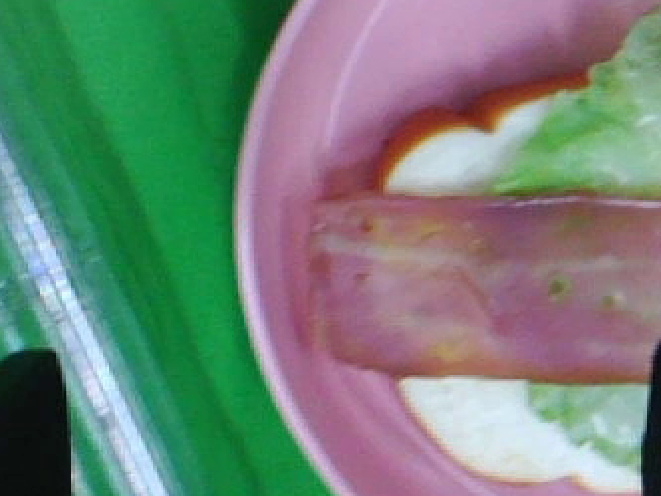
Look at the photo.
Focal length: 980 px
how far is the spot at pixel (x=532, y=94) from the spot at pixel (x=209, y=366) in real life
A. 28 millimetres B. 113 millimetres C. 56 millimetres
B
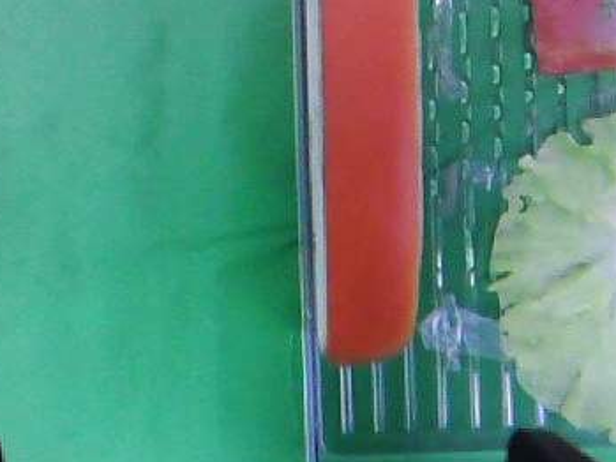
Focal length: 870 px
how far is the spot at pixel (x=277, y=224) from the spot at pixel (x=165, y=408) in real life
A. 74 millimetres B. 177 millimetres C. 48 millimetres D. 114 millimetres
A
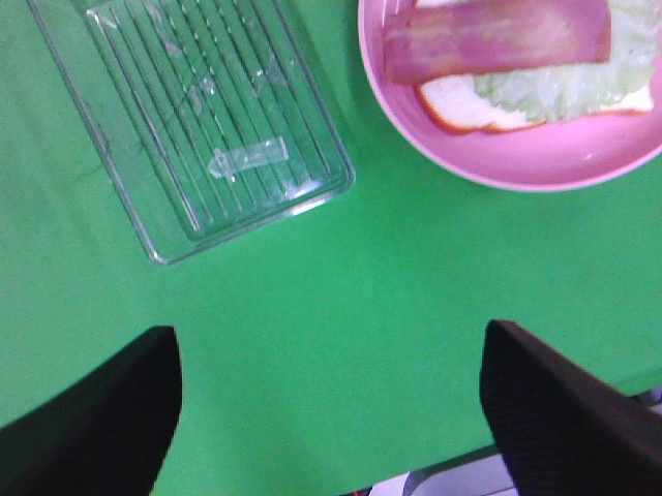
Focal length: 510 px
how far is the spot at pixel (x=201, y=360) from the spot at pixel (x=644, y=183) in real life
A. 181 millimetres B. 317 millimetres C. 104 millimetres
B
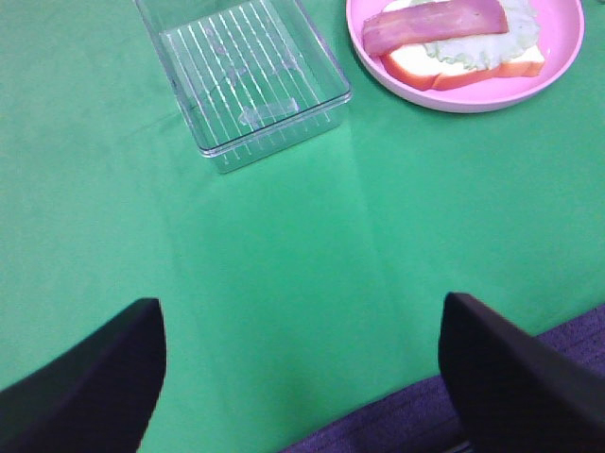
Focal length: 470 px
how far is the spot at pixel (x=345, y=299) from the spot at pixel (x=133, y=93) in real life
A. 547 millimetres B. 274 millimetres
B
